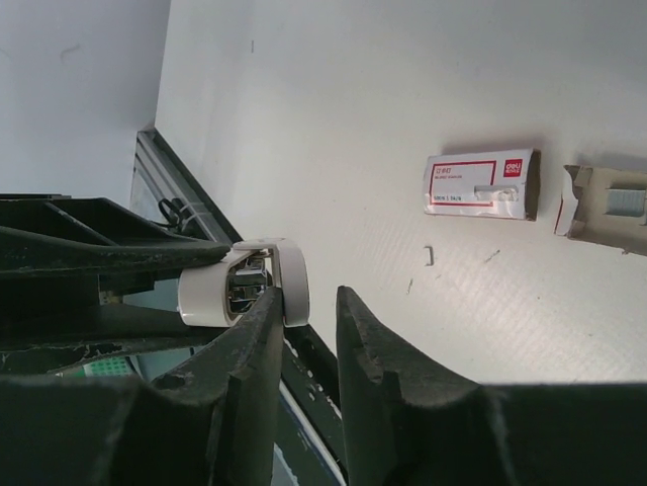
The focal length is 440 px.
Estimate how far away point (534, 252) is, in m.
0.245
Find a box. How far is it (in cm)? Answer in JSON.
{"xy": [478, 184], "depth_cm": 25.1}
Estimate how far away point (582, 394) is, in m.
0.033
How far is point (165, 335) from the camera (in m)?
0.143
